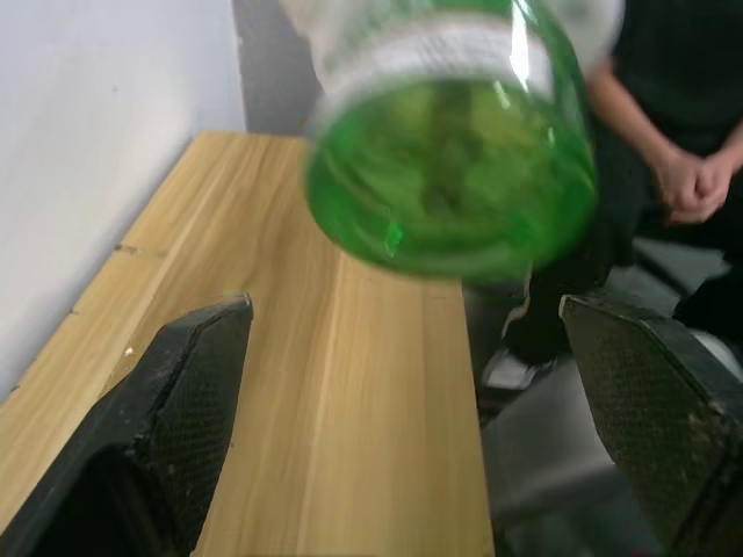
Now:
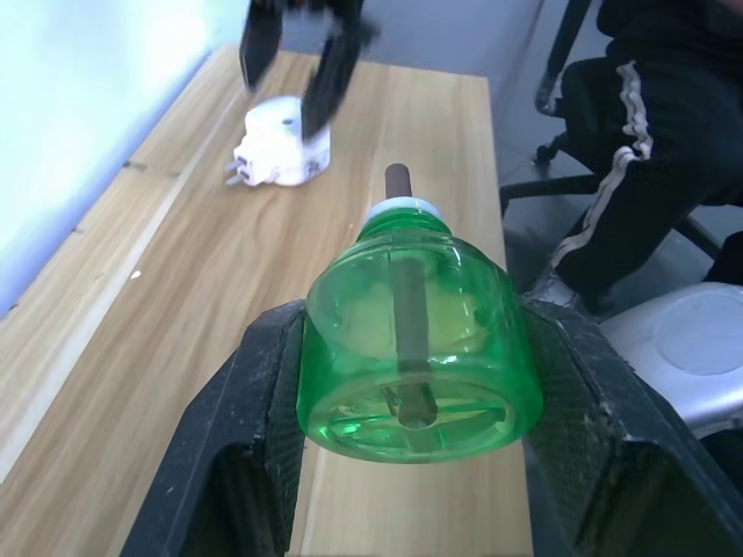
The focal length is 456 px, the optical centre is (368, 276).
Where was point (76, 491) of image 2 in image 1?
out of view
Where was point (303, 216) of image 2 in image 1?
[281, 289]
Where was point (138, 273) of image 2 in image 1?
[131, 350]
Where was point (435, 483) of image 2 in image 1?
[404, 533]
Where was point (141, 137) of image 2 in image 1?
[130, 218]
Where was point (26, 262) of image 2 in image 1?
[25, 345]
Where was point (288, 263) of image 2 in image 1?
[268, 335]
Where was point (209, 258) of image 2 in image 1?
hidden
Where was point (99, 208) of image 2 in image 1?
[93, 290]
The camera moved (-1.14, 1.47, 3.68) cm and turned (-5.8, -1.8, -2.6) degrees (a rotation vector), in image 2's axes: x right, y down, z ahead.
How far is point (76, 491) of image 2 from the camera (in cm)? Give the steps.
Match in image 1: out of view, so can't triangulate
Estimated depth ≈ 20.8 cm
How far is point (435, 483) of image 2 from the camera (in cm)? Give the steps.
Match in image 1: (404, 533)
Lens distortion: small
Without the rotation = (404, 533) rotated by (5.8, 1.8, 2.6) degrees = (406, 477)
Disparity in x = 406 − 435 = -29 px
Pixels from centre = 406 − 368 = 38 px
Depth = (focal length × move right − pixels from centre × move ahead) ÷ disparity = (456 × (-1.14) − 38 × 3.68) ÷ (-29) = (-519.84 − 139.84) ÷ (-29) = -659.68 ÷ (-29) = 22.7 cm
